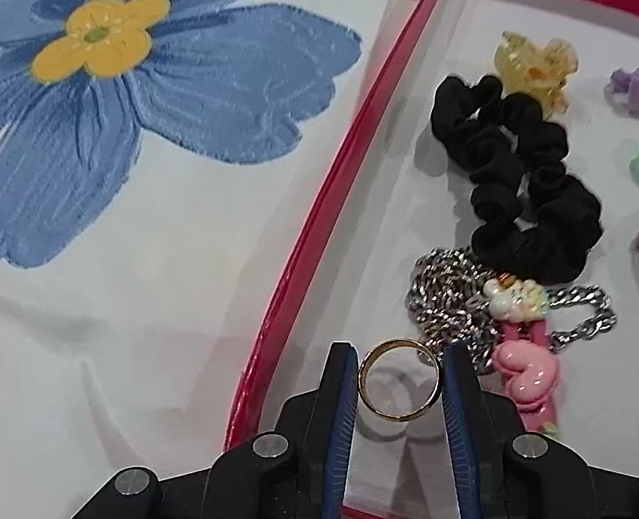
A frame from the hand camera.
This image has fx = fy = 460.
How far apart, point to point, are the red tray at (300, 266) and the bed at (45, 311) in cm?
9.1
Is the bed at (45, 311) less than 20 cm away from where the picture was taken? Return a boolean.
true
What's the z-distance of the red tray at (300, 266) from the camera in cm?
13.4
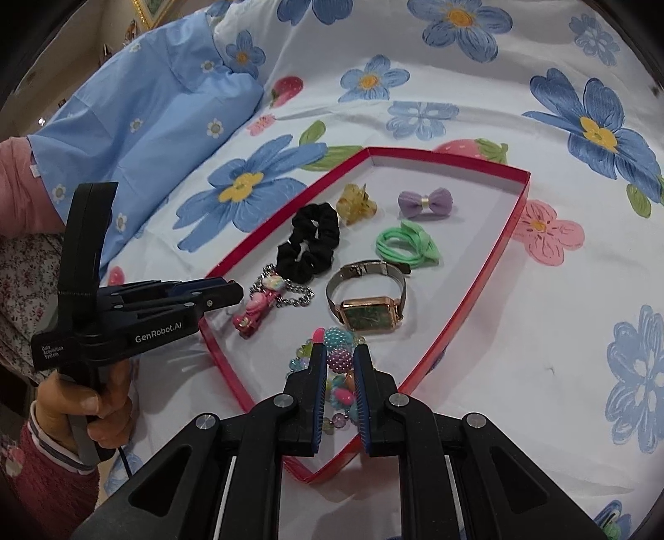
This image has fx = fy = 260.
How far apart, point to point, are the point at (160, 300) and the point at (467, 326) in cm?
20.2
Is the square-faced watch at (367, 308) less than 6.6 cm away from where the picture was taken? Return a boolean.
false
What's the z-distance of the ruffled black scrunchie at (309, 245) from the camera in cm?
22.6
